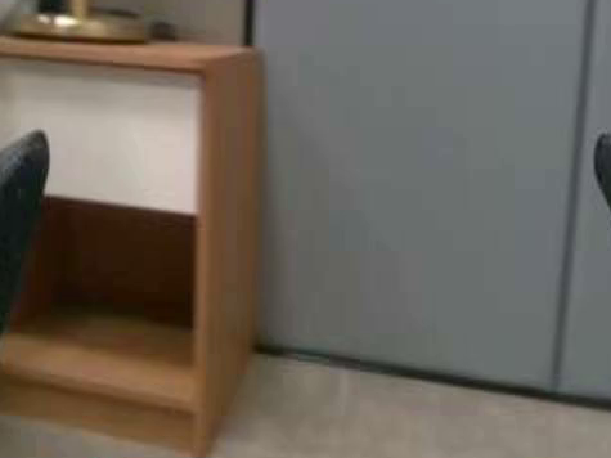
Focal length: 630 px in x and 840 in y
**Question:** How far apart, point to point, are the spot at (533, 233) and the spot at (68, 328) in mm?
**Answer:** 813 mm

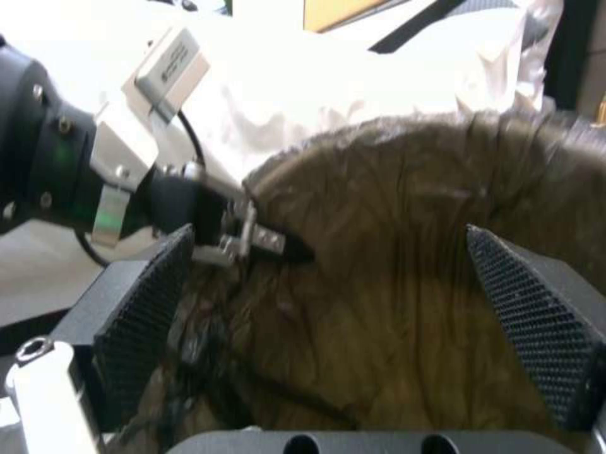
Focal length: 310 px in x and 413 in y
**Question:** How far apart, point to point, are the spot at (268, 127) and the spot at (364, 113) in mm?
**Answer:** 157 mm

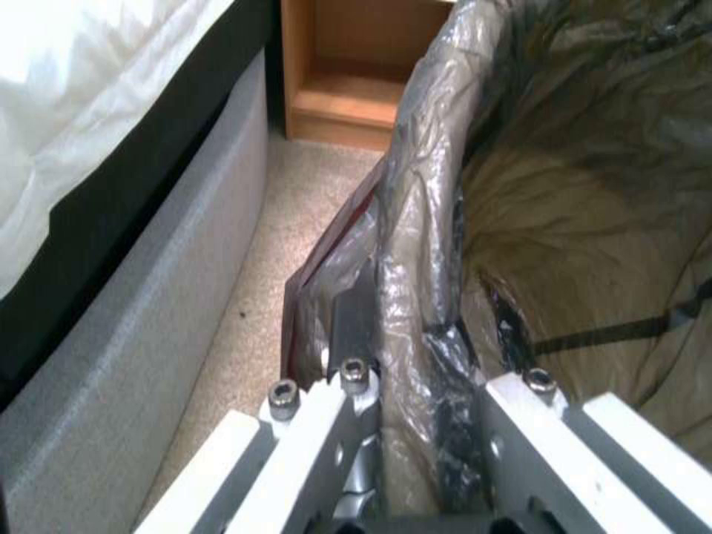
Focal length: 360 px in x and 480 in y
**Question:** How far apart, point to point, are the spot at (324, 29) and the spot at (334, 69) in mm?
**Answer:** 108 mm

